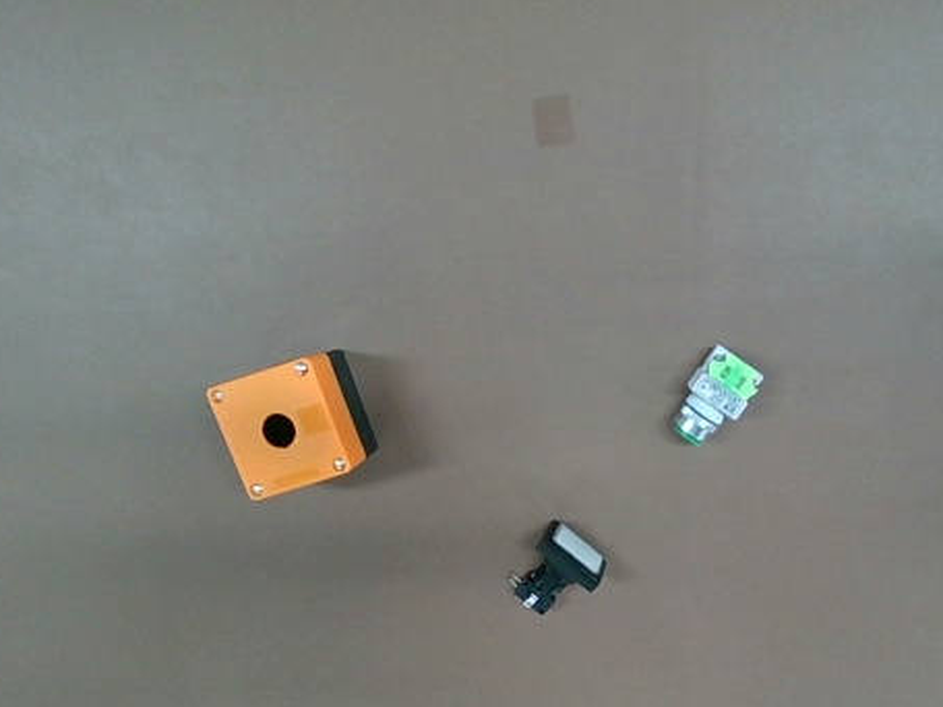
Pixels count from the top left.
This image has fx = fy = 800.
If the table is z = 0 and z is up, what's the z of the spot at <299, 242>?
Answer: 0.0 centimetres
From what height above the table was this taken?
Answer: 55.2 centimetres
